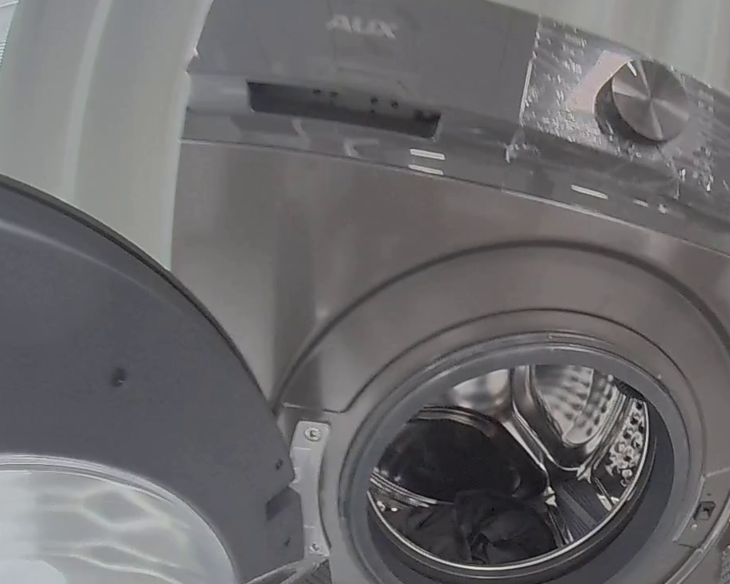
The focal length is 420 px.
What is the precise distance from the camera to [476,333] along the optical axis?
279 millimetres

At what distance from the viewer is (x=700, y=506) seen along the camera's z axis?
0.277m

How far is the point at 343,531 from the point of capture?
321 millimetres

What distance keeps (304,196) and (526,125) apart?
14.0 centimetres

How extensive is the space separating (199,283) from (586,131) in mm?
266

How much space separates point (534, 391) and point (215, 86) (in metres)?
0.536

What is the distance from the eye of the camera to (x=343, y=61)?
0.242 m

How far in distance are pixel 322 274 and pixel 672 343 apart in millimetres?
264

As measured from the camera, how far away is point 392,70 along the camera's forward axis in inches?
9.40

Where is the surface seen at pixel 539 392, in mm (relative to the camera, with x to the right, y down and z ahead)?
(253, 149, 567)

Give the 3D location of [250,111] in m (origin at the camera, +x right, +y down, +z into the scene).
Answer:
(-0.074, -0.110, 0.260)

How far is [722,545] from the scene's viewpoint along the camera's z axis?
277 millimetres

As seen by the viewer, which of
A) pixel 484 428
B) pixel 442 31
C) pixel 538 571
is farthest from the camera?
pixel 484 428

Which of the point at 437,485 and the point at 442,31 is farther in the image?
the point at 437,485

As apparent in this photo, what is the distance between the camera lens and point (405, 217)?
26.3 cm

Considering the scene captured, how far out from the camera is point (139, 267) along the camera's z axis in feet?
0.546

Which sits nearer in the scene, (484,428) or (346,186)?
(346,186)

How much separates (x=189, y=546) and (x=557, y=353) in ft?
0.831

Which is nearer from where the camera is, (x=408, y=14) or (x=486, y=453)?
(x=408, y=14)

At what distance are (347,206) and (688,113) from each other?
9.13 inches

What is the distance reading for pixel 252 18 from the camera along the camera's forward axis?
24.8 centimetres

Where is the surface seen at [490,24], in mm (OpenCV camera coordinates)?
(65, -170, 233)

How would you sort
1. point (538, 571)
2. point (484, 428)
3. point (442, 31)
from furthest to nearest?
point (484, 428), point (538, 571), point (442, 31)
